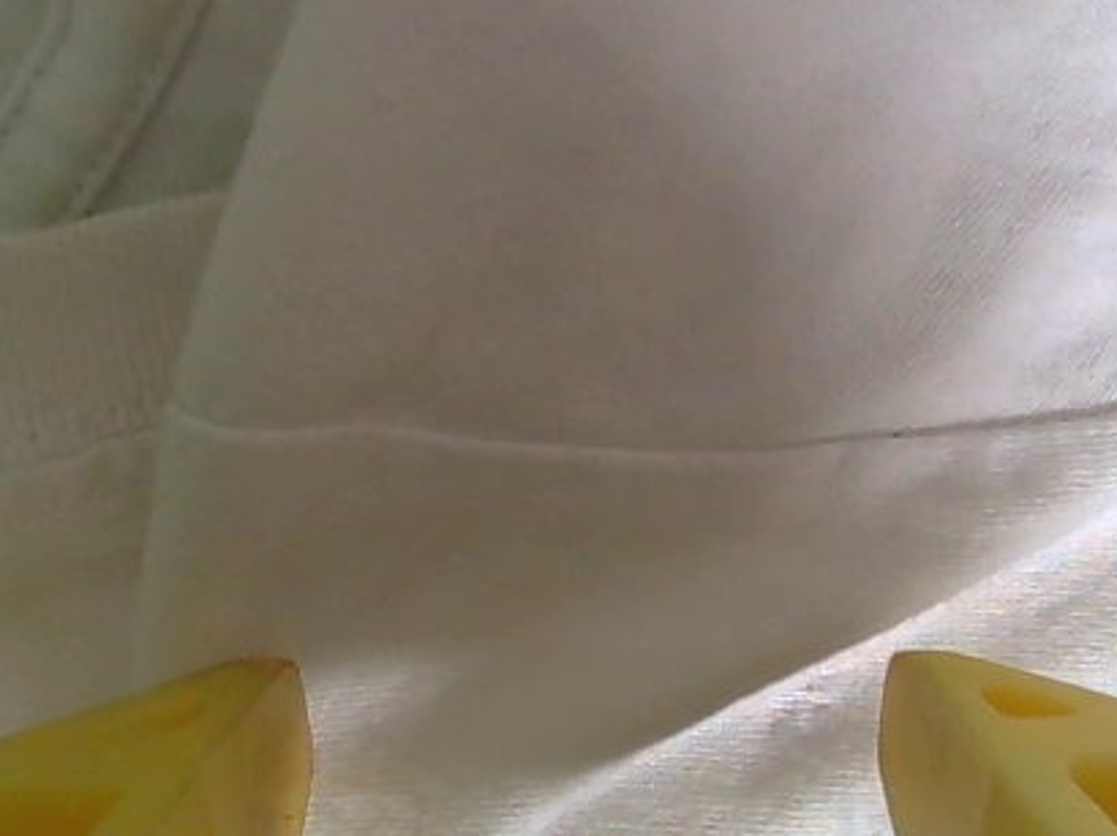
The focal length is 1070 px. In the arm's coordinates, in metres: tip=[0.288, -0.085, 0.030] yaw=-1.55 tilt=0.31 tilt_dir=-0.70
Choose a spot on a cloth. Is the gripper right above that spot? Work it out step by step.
Cloth: at (581, 205)
Going straight down, the gripper lands at: (575, 648)
Offset right in the picture: about 0.002 m
Offset up in the picture: about 0.042 m
Picture right, in the arm's axes = (cos(yaw), sin(yaw)) = (cos(-1.55), sin(-1.55)) = (0.021, -1.000)
Picture up, in the arm's axes = (-sin(yaw), cos(yaw)) = (1.000, 0.021)
Move = offset right * picture right + offset up * picture up = 0.002 * (0.021, -1.000) + 0.042 * (1.000, 0.021) = (0.042, -0.001) m
Target = tip + move = (0.288, -0.085) + (0.042, -0.001) = (0.330, -0.086) m
Distance to move = sqrt(0.042^2 + (-0.001)^2) = 0.042 m
Lined up (within 0.02 m)? 0.042 >= 0.02, so no
